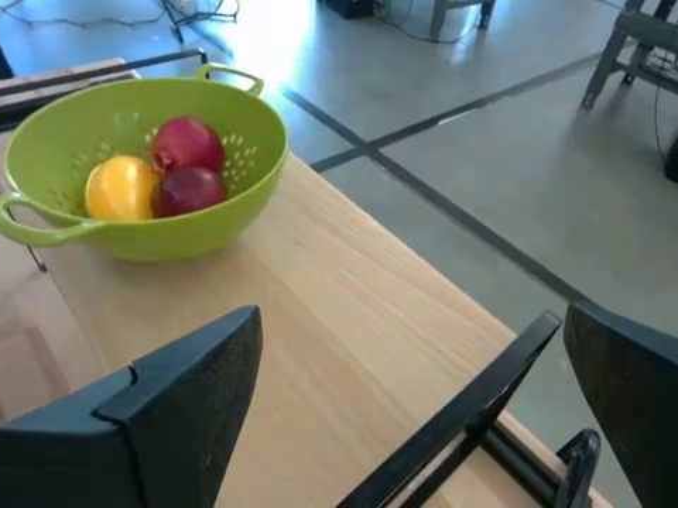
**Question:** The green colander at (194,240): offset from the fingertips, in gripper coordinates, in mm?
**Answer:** Left by 111 mm, then down by 24 mm, then forward by 135 mm

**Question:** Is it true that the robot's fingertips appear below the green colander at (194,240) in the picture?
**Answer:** Yes

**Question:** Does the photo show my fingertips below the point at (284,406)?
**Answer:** No

